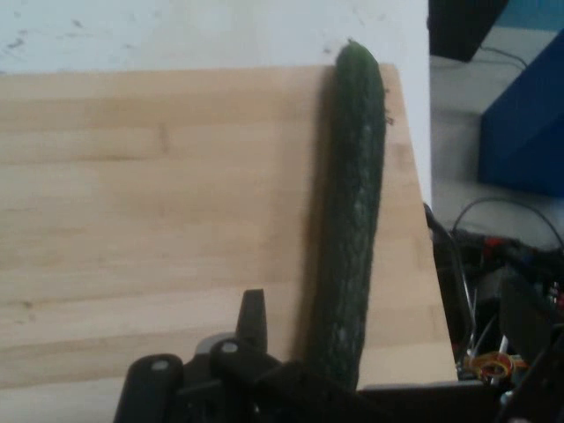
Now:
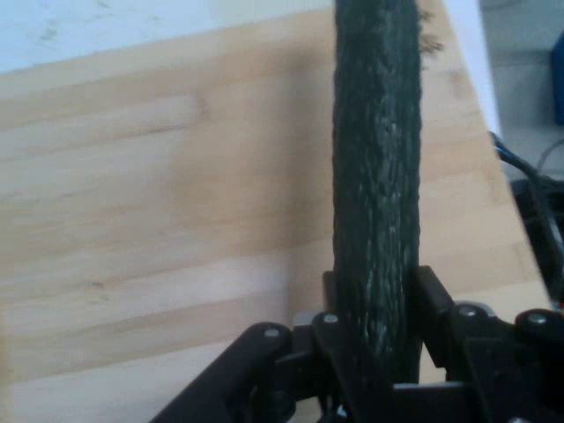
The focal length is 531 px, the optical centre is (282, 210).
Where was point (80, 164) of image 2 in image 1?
[32, 180]
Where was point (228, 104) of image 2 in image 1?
[190, 142]
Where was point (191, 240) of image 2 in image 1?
[136, 270]
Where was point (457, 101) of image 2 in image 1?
[399, 173]
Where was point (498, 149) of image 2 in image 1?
[427, 219]
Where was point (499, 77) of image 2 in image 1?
[434, 132]
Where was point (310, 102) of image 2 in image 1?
[268, 153]
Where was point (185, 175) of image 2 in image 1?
[138, 206]
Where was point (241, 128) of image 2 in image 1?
[200, 167]
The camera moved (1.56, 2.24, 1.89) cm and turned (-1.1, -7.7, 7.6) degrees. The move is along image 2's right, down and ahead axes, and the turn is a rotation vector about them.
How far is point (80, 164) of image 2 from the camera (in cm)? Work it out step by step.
In image 1: (32, 180)
Lens distortion: small
With the camera's turn undone = (32, 180) rotated by (1.1, 7.7, -7.6) degrees = (112, 199)
Parallax in y = 199 − 164 = 35 px
Pixels from centre = 199 − 210 = -11 px
Depth = (focal length × move down − pixels from centre × move ahead) / parallax = (531 × 2.24 − (-11) × 1.89) / 35 = (1189.44 − (-20.79)) / 35 = 1210.23 / 35 = 34.6 cm
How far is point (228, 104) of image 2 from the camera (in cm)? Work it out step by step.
In image 1: (190, 142)
Lens distortion: small
With the camera's turn undone = (190, 142) rotated by (1.1, 7.7, -7.6) degrees = (253, 141)
Parallax in y = 141 − 104 = 37 px
Pixels from centre = 141 − 210 = -69 px
Depth = (focal length × move down − pixels from centre × move ahead) / parallax = (531 × 2.24 − (-69) × 1.89) / 37 = (1189.44 − (-130.41)) / 37 = 1319.85 / 37 = 35.7 cm
